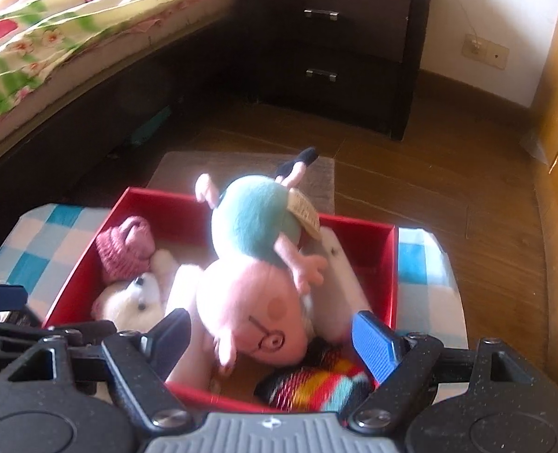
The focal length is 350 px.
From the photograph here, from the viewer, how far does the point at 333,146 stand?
940 millimetres

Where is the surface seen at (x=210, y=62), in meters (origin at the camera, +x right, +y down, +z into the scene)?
(-0.188, -0.460, 0.880)

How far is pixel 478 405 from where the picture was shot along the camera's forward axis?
54 millimetres

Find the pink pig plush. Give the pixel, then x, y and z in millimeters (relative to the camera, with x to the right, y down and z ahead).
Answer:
(254,285), at (-17, 41, 238)

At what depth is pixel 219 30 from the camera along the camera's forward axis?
84.8cm

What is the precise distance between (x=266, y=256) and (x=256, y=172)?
0.255m

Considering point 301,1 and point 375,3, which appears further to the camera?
point 301,1

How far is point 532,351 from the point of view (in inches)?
20.54

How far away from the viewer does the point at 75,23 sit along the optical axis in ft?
1.630

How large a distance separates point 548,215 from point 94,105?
109.6 centimetres

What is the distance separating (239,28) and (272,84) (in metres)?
0.210

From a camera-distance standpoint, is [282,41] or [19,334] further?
[282,41]

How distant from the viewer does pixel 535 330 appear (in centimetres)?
55.2

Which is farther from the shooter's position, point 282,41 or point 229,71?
point 229,71

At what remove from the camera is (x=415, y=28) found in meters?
0.701

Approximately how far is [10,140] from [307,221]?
1.743 ft

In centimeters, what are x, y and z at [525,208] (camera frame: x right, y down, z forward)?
(69.1, -5.6, 79.0)

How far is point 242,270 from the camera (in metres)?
0.243
